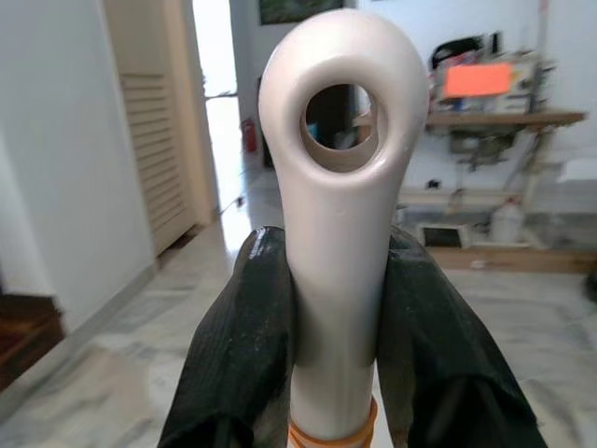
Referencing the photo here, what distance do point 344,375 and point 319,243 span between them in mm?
34

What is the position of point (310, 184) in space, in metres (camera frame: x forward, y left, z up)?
(0.064, -0.001, 0.007)

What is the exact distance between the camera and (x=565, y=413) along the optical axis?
3.064 feet

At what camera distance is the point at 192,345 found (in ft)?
0.206

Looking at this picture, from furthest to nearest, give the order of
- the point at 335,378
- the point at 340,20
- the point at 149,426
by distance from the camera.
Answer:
the point at 149,426 > the point at 335,378 > the point at 340,20

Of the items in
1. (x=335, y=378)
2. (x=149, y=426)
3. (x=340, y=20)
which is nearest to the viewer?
(x=340, y=20)

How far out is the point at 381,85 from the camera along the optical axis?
0.062 metres

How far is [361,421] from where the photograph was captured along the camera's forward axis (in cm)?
9.6

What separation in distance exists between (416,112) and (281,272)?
1.45 inches

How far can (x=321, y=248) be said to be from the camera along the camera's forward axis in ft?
0.224

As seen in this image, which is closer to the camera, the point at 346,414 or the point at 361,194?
the point at 361,194

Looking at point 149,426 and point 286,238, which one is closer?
point 286,238

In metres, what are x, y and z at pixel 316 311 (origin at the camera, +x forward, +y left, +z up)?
(0.075, -0.003, -0.017)

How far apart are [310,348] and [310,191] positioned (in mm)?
35

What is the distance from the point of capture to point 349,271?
0.228 ft

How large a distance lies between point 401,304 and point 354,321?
0.42 inches

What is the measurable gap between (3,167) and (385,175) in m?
1.196

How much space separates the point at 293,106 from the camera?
0.204 ft

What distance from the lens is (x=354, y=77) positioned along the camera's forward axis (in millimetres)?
62

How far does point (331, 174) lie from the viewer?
0.211 feet

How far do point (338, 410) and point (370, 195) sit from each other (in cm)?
5.5

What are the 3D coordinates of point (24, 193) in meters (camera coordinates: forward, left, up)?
(0.982, 0.725, 0.080)
